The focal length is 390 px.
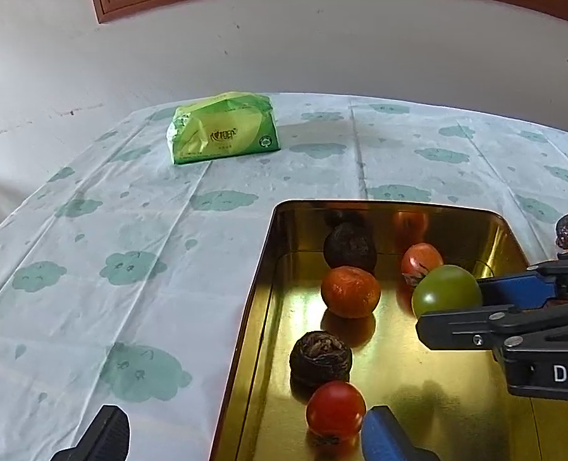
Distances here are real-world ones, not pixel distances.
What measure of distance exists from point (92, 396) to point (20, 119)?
1.251 m

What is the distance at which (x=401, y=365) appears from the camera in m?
0.221

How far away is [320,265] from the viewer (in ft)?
0.976

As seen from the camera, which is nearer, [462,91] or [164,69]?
[462,91]

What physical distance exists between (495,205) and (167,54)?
85.1cm

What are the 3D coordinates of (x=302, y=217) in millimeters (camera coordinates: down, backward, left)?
(-10, -289, -14)

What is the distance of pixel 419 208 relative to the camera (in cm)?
27.5

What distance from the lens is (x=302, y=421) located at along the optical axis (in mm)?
194

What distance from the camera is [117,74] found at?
3.110 feet

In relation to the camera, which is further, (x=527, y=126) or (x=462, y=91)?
(x=462, y=91)

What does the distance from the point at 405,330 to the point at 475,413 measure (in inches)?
2.88

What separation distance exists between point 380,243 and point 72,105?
1086 mm

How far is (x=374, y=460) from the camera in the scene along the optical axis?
9.6cm

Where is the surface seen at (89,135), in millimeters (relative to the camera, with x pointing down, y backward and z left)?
(-318, -1068, 579)

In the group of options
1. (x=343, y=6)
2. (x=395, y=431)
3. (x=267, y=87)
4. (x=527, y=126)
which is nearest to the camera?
(x=395, y=431)

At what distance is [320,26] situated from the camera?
0.810 m

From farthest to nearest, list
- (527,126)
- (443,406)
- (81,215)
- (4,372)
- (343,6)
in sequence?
(343,6), (527,126), (81,215), (4,372), (443,406)

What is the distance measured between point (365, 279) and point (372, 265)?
41 millimetres

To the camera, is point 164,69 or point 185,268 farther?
point 164,69

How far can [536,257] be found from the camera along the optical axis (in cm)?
29.8

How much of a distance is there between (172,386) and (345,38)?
83.5cm

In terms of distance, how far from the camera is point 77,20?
862mm

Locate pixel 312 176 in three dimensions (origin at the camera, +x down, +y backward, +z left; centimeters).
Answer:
(-6.0, -42.5, -3.2)
